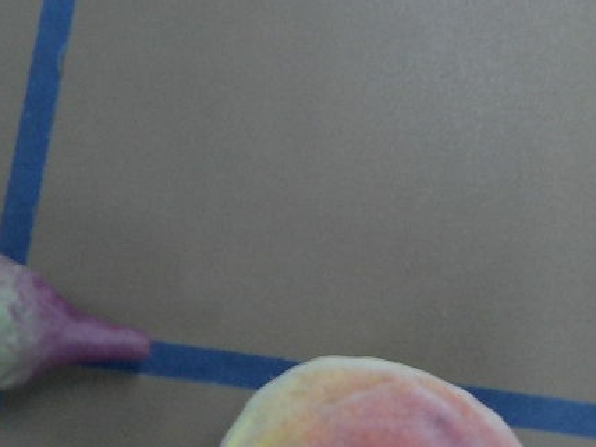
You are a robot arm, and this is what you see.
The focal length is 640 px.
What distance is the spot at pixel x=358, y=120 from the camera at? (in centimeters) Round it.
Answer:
20 cm.
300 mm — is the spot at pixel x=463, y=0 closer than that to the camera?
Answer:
Yes.
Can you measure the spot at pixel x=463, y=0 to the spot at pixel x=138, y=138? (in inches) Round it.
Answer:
4 in.
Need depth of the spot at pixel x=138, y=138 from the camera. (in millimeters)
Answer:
199 mm.
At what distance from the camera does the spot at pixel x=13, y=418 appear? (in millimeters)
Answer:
188 mm.
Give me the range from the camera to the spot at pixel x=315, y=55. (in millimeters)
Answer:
204 mm.
